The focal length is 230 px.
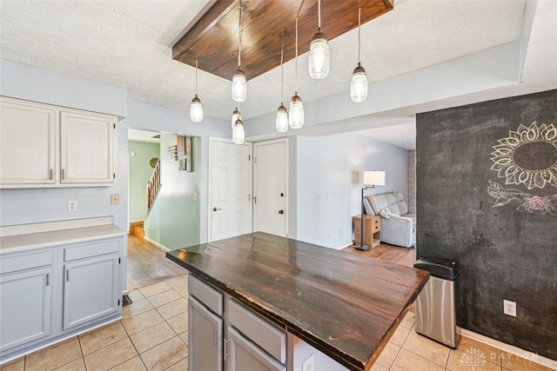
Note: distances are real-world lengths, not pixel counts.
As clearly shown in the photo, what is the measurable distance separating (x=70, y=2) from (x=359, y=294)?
2.20 m

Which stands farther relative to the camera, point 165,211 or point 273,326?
point 165,211

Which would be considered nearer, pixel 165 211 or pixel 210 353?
pixel 210 353

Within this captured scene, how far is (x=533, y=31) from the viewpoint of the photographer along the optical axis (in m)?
1.10

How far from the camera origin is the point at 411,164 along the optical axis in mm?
7527

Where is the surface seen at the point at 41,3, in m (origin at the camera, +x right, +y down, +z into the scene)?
(-1.33, -1.03, 1.29)

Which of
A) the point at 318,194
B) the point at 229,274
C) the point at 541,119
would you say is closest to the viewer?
the point at 229,274

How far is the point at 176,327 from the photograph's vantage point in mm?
2258

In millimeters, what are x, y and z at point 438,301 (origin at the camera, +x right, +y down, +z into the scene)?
(1398, 1013, 2020)

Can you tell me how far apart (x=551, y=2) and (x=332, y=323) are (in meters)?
1.55

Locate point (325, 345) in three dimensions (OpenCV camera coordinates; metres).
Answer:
(0.16, 0.53, 0.77)

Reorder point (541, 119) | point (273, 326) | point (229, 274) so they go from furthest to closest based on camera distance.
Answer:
point (541, 119), point (229, 274), point (273, 326)

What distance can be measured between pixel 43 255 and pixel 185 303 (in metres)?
1.41

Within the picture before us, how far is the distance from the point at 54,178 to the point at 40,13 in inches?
55.1

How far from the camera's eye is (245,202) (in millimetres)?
4082

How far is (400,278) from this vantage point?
4.15 feet

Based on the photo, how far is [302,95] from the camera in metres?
2.64

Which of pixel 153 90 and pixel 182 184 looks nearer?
pixel 153 90

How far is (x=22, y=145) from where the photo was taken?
199 centimetres

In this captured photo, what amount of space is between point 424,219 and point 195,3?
102 inches

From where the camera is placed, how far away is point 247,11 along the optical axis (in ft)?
4.13

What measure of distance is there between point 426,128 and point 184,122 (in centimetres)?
301

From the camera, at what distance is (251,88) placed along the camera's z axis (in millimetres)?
2480
